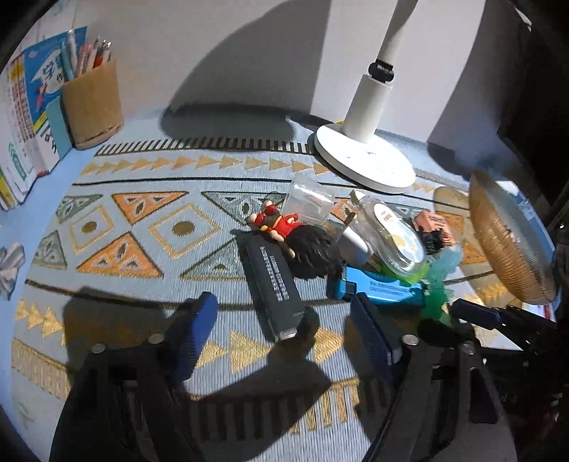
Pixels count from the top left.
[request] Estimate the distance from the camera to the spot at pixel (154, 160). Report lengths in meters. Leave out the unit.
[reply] 0.210
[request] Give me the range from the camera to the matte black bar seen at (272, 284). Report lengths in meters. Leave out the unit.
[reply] 0.136
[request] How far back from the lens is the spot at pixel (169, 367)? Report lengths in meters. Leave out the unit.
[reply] 0.062
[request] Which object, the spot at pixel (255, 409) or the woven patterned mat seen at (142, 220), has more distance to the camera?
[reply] woven patterned mat seen at (142, 220)
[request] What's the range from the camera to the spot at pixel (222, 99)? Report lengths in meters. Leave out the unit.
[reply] 0.288
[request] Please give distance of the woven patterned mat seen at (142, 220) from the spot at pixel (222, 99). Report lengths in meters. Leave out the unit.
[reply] 0.243
